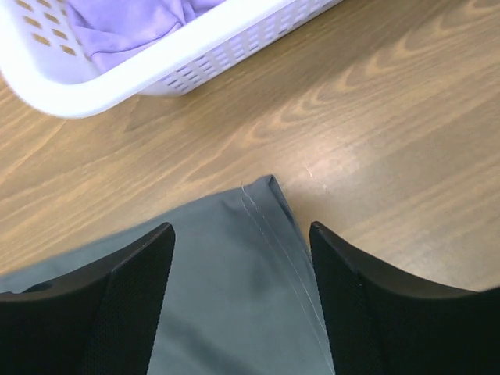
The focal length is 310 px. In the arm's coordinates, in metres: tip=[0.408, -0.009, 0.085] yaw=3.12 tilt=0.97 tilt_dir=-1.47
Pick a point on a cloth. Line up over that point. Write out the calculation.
Cloth: at (242, 314)
Where the gripper would land: (259, 225)
Error right in the image ≈ -0.013 m
Error up in the image ≈ -0.062 m
Image right, in the arm's axes = (cos(yaw), sin(yaw)) = (cos(3.12), sin(3.12)) = (-1.000, 0.022)
Image up, in the arm's axes = (-sin(yaw), cos(yaw)) = (-0.022, -1.000)
Move = error right × image right + error up × image up = -0.013 × (-1.000, 0.022) + (-0.062) × (-0.022, -1.000) = (0.014, 0.062) m
Target = tip + move = (0.408, -0.009) + (0.014, 0.062) = (0.422, 0.053) m
Length of the move = √(0.014² + 0.062²) = 0.064 m
Lined up to begin with (within 0.02 m)? 0.064 ≥ 0.02, so no
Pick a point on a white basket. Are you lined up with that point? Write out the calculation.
White basket: at (45, 66)
Where the gripper would land: (259, 225)
Error right in the image ≈ -0.080 m
Error up in the image ≈ 0.072 m
Image right, in the arm's axes = (cos(yaw), sin(yaw)) = (cos(3.12), sin(3.12)) = (-1.000, 0.022)
Image up, in the arm's axes = (-sin(yaw), cos(yaw)) = (-0.022, -1.000)
Move = error right × image right + error up × image up = -0.080 × (-1.000, 0.022) + 0.072 × (-0.022, -1.000) = (0.078, -0.074) m
Target = tip + move = (0.408, -0.009) + (0.078, -0.074) = (0.486, -0.083) m
Length of the move = √(0.078² + (-0.074)²) = 0.108 m
Lined up (within 0.02 m)? 0.108 ≥ 0.02, so no
